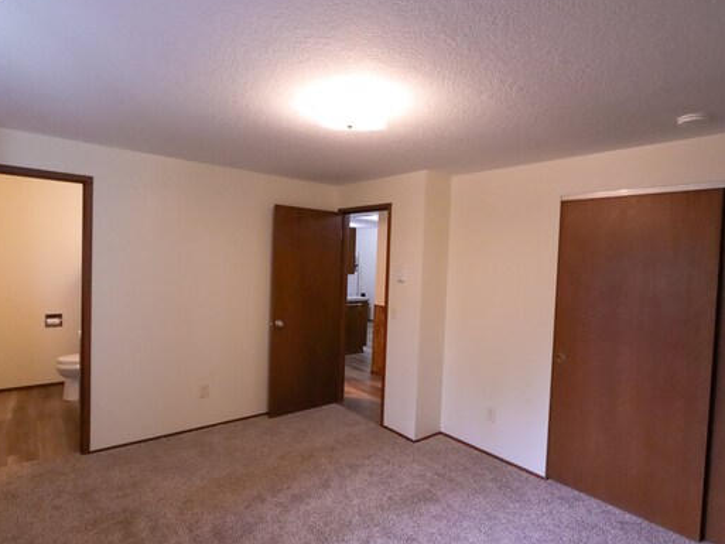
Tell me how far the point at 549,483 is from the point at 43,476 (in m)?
3.34

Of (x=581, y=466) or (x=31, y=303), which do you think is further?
(x=31, y=303)

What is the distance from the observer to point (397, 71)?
1732mm

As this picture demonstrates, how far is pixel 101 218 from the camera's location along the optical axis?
3.25 meters

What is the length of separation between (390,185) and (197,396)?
8.11ft

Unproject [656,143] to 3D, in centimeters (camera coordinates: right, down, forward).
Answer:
(172, -75, 241)

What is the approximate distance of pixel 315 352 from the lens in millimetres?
4295

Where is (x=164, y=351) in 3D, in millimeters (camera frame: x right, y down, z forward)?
(-1584, 643, 3553)

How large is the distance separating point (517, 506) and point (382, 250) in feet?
13.2

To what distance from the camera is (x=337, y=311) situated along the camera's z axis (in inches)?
176

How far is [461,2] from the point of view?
125 centimetres

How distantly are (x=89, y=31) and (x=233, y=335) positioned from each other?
9.03 ft

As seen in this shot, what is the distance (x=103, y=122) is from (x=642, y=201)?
3222 millimetres

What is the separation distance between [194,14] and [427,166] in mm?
2213

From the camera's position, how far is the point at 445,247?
367cm

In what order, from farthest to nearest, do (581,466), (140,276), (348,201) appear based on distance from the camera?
(348,201) → (140,276) → (581,466)

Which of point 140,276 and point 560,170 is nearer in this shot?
point 560,170

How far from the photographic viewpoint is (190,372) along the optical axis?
12.1 ft

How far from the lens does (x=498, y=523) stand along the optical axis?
7.81 ft

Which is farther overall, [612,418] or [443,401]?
[443,401]

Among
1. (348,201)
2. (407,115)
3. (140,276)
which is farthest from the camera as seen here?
(348,201)

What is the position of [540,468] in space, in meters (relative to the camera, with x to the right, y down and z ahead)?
(1.28, 1.41, 2.95)

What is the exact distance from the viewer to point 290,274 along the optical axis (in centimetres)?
409
